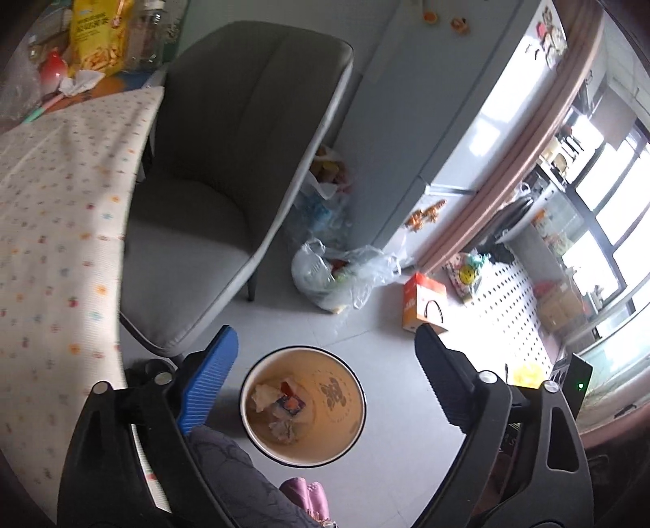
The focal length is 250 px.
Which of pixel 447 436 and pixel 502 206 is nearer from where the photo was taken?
pixel 447 436

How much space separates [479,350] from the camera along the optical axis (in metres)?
1.166

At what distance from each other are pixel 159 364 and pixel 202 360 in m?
0.790

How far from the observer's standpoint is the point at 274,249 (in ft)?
3.657

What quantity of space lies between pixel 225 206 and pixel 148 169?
1.033ft

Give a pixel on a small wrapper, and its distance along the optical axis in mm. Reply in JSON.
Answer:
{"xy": [291, 404], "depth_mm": 584}

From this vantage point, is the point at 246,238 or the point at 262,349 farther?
the point at 262,349

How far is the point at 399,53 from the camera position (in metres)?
0.637

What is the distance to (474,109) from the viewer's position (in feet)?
1.701

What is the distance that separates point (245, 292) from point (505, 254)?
7.450ft

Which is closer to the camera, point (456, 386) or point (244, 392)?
point (456, 386)

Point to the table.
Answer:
(53, 227)

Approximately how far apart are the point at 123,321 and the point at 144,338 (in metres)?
0.064

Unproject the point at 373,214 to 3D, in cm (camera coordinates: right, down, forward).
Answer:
(19.3, -18.1, 97.4)

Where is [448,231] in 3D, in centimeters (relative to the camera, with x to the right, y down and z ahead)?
(61.0, -14.2, 112.2)

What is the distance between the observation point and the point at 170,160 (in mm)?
559

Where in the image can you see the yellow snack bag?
(99, 34)

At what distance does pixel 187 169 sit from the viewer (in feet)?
1.920

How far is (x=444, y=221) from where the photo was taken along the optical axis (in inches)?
40.48

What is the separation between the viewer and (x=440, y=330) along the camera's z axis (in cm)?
104.3
